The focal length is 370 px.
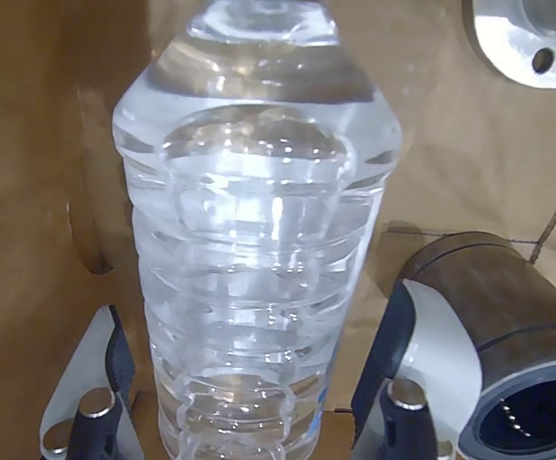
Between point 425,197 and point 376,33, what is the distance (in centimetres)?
5.9

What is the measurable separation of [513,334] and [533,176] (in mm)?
66

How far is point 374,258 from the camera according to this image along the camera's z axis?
156 mm

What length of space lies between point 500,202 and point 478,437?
8.5 centimetres

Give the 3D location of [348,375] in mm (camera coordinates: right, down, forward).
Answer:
(36, 77, 185)

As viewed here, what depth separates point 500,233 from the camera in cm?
15.2

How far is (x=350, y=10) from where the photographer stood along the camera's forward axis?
4.63 inches

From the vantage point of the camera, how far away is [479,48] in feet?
0.388

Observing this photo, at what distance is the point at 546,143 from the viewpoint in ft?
0.448

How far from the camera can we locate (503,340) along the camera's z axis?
0.105 meters

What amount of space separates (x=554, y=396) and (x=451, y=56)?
0.109 metres

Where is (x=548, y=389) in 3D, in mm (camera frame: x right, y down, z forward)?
(82, 49, 110)

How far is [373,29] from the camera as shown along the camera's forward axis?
120mm

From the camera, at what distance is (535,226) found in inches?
5.93

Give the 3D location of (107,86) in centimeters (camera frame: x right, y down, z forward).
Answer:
(-5.8, -4.7, 12.4)

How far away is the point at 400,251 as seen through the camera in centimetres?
15.5

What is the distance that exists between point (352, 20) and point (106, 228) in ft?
0.381

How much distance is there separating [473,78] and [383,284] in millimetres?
83
